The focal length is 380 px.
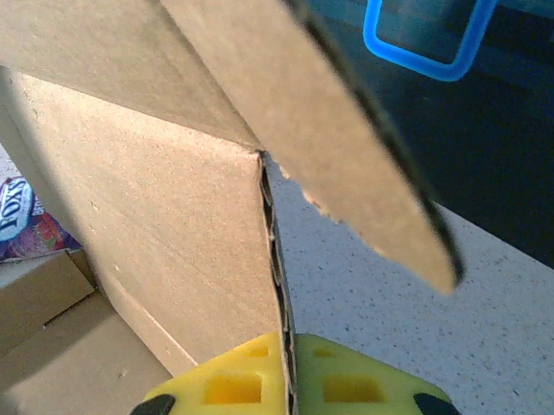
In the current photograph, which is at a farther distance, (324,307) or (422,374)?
(324,307)

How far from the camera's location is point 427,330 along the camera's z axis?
0.340m

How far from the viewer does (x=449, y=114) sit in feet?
1.324

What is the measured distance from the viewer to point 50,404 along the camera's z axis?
281 mm

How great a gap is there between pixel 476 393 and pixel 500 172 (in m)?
0.224

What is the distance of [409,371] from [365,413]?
11.57 inches

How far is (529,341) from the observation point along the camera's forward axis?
33.3 cm

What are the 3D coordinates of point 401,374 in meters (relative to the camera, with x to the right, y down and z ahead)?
(0.023, 0.031, 0.068)

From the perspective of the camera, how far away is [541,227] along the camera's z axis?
0.383 meters

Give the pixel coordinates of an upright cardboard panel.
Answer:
[153,212]

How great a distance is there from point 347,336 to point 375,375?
282mm

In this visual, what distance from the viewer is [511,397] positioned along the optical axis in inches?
11.70

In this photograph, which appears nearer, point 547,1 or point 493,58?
point 547,1

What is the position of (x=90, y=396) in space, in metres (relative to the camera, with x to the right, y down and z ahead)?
(-0.140, 0.143, 0.282)

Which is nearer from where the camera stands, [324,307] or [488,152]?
[324,307]

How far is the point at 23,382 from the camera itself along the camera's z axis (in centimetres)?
29.6

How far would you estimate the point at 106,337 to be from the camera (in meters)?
0.315

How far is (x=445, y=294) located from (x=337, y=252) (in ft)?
0.381
